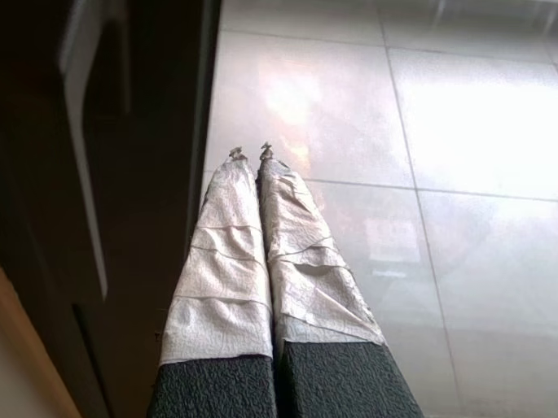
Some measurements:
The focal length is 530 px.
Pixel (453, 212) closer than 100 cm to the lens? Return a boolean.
False
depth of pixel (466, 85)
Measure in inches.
77.7 in
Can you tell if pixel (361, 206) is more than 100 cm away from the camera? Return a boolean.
True
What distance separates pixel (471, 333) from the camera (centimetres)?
149.1 cm
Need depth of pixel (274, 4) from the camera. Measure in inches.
79.4 in
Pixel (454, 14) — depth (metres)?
2.141 m
